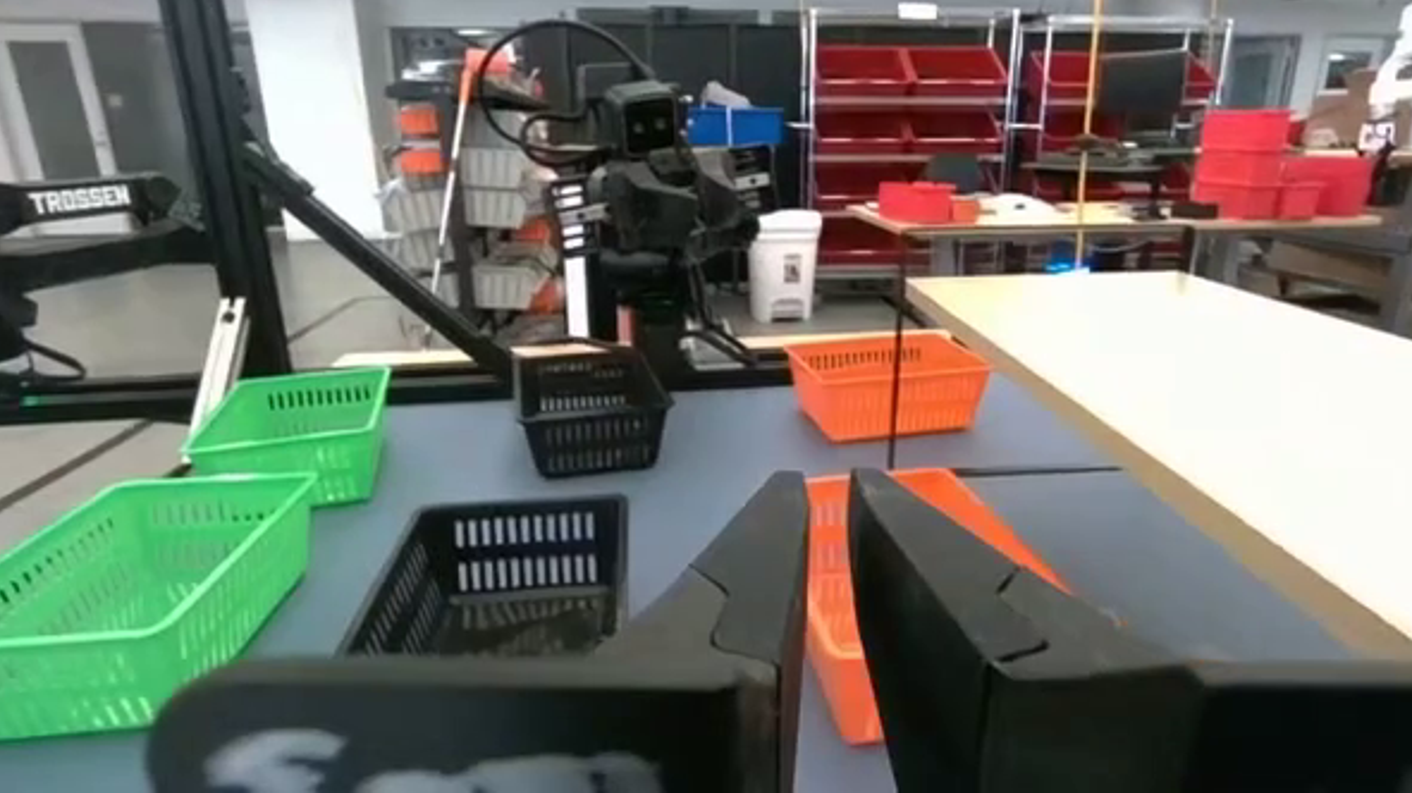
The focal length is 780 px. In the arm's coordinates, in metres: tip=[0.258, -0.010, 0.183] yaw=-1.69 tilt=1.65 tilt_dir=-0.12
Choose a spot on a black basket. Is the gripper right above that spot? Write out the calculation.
Black basket: pixel (498, 586)
Where the gripper would land: below the image
Offset right in the image ≈ -0.142 m
Offset up in the image ≈ 0.247 m
Image right, in the arm's axes = (cos(yaw), sin(yaw)) = (cos(-1.69), sin(-1.69)) = (-0.119, -0.993)
Image up, in the arm's axes = (-sin(yaw), cos(yaw)) = (0.993, -0.119)
Move = offset right · image right + offset up · image up = -0.142 · (-0.119, -0.993) + 0.247 · (0.993, -0.119) = (0.262, 0.112) m
Goal = tip + move = (0.258, -0.010) + (0.262, 0.112) = (0.520, 0.102) m
Distance to move = √(0.262² + 0.112²) = 0.285 m
Lined up (within 0.02 m)? 0.285 ≥ 0.02, so no
